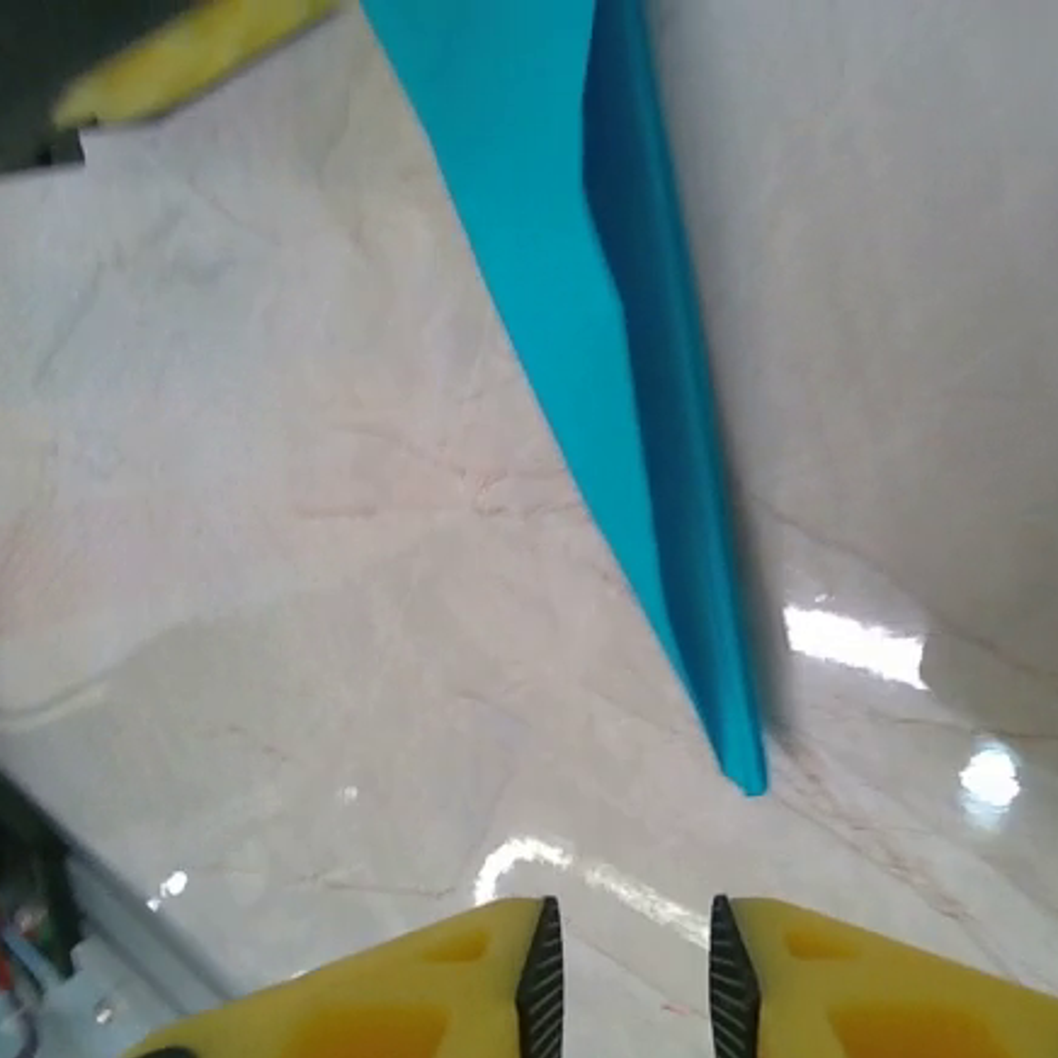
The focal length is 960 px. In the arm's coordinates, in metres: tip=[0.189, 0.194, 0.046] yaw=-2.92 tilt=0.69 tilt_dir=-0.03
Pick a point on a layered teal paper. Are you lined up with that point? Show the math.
Layered teal paper: at (530, 90)
Spot straight below the gripper: (824, 787)
Offset right in the image ≈ -0.042 m
Offset up in the image ≈ 0.085 m
Image right, in the arm's axes = (cos(yaw), sin(yaw)) = (cos(-2.92), sin(-2.92)) = (-0.976, -0.220)
Image up, in the arm's axes = (-sin(yaw), cos(yaw)) = (0.220, -0.976)
Move = offset right × image right + offset up × image up = -0.042 × (-0.976, -0.220) + 0.085 × (0.220, -0.976) = (0.060, -0.074) m
Target = tip + move = (0.189, 0.194) + (0.060, -0.074) = (0.249, 0.120) m
Distance to move = √(0.060² + (-0.074)²) = 0.095 m
Lined up (within 0.02 m)? 0.095 ≥ 0.02, so no
